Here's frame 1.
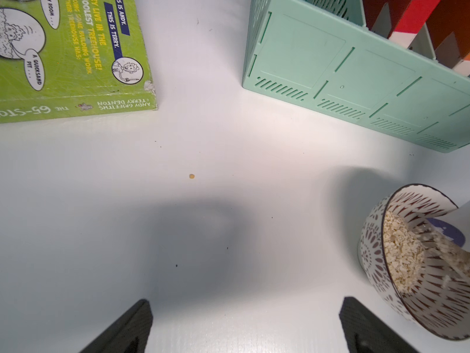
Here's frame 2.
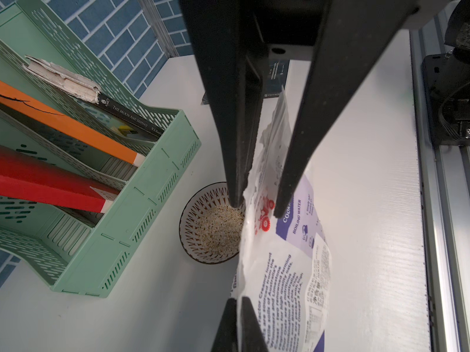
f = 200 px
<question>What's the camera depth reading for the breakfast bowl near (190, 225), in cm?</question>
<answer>About 29.2cm.</answer>
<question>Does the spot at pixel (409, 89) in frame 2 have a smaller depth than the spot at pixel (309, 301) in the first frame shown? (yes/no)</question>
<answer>No.</answer>
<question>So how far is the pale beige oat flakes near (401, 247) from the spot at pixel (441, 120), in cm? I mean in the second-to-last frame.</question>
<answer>About 15.6cm.</answer>
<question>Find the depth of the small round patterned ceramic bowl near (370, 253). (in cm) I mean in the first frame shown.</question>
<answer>About 15.7cm.</answer>
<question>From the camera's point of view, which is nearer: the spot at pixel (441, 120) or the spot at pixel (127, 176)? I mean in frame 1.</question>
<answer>The spot at pixel (127, 176).</answer>
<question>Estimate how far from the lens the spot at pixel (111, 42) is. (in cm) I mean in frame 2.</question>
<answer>About 56.8cm.</answer>
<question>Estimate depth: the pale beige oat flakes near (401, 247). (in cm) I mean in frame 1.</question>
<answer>About 18.5cm.</answer>
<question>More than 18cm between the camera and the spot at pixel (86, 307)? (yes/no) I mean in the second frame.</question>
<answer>Yes.</answer>
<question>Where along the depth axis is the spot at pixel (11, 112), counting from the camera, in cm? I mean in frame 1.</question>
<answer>About 15.0cm.</answer>
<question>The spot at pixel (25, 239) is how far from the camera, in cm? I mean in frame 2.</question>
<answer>About 36.8cm.</answer>
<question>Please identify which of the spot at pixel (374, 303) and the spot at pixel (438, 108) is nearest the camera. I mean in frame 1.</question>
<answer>The spot at pixel (374, 303).</answer>
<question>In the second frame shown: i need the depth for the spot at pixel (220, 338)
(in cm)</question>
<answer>About 6.4cm.</answer>
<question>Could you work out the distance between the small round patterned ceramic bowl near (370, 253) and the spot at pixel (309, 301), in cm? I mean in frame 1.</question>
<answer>About 6.5cm.</answer>
